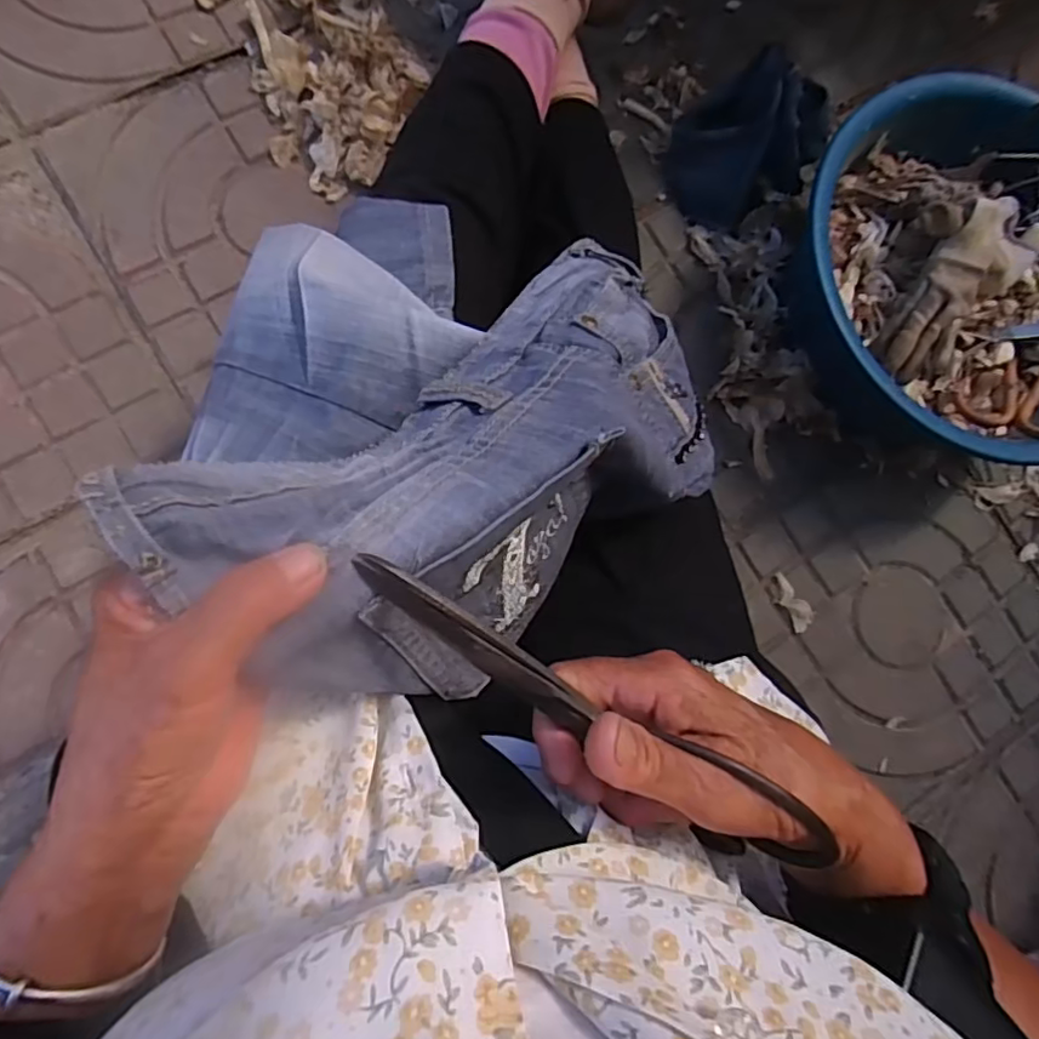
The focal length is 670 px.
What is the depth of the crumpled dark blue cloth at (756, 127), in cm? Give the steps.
Opposite edges: (676, 206), (822, 86)
Real size ≈ 17.9 cm
Size in the image = √((822 - 676)² + (206 - 86)²) = 189 px
Distance from the camera = focal length · real size / size in the image = 670 · 17.9 / 189 = 63.5 cm
